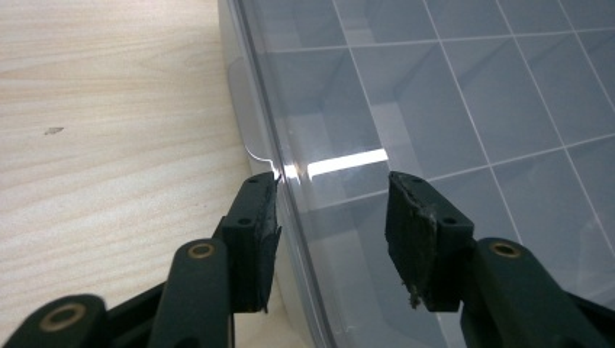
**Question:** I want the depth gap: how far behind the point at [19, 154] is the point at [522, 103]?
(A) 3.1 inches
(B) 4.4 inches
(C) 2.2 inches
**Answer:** A

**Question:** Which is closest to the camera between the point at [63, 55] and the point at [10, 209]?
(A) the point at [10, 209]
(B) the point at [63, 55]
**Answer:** A

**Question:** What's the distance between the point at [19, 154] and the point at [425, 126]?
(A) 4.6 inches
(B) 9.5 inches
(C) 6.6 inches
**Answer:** B

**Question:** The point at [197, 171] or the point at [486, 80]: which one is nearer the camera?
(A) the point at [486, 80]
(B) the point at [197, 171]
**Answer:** B

